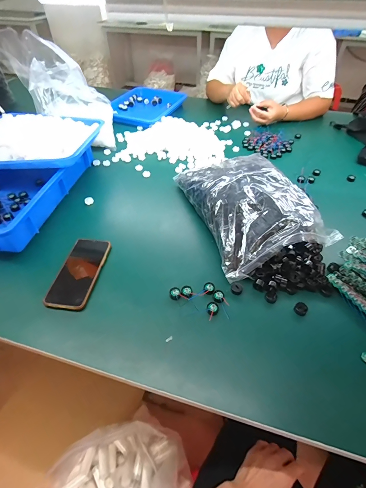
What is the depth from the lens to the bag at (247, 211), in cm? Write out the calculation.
Edges: (188, 169), (245, 278)
Actual size across the line of sight ~ 28.0 cm
Apparent size = sqrt((245 - 188)**2 + (278 - 169)**2) = 123 px
Focal length ~ 260 px
Distance from the camera = focal length * actual size / apparent size = 260 * 28.0 / 123 = 59.2 cm
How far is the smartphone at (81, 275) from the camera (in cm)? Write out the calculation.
Edges: (96, 240), (61, 309)
Actual size across the line of sight ~ 15.4 cm
Apparent size = sqrt((96 - 61)**2 + (309 - 240)**2) = 77 px
Distance from the camera = focal length * actual size / apparent size = 260 * 15.4 / 77 = 52.0 cm
